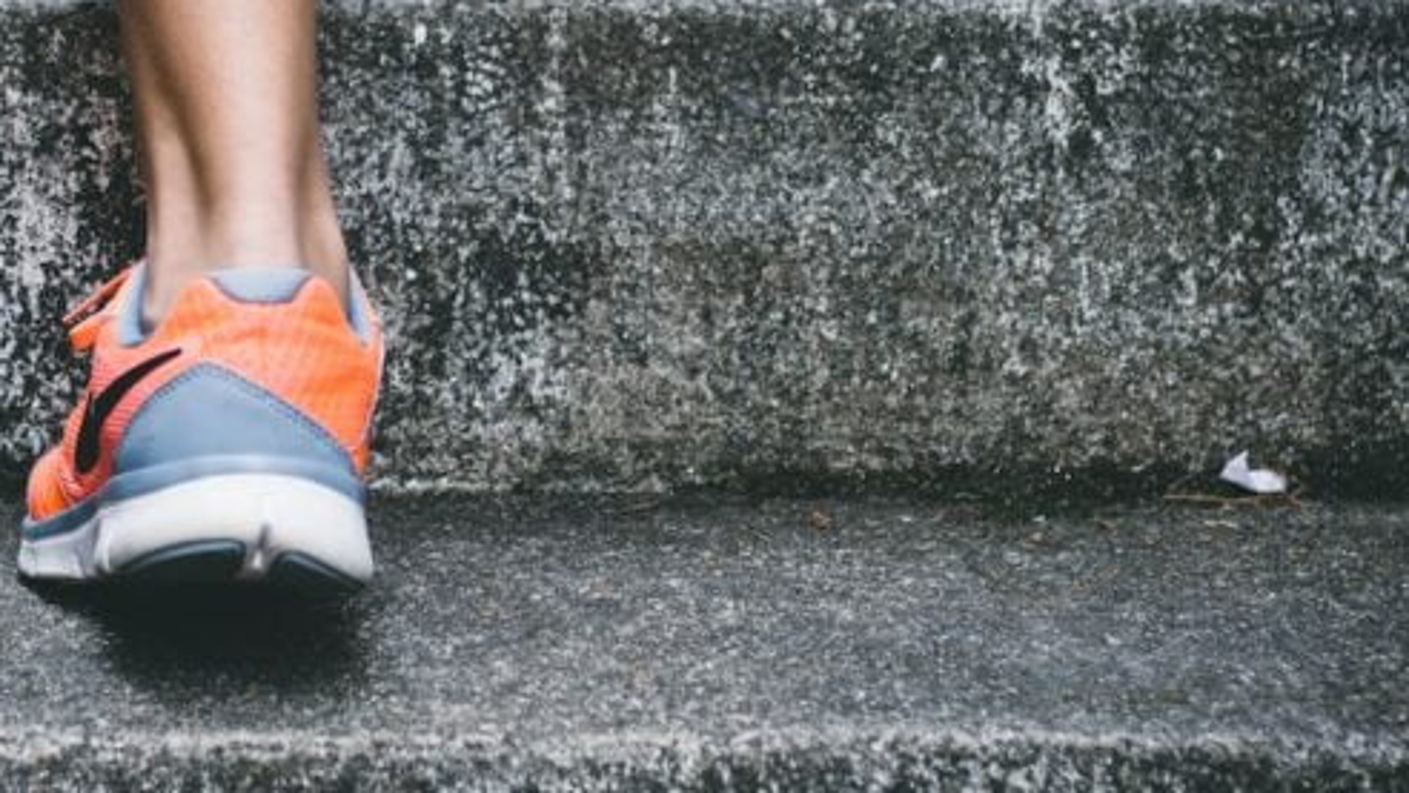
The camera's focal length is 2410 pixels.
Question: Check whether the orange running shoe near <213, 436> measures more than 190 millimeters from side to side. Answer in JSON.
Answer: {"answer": false}

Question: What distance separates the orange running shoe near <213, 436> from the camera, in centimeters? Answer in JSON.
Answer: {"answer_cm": 67.0}

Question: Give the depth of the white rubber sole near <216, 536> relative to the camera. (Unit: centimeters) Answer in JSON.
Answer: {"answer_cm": 66.1}

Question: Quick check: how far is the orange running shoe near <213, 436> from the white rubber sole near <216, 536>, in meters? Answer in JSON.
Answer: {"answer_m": 0.028}

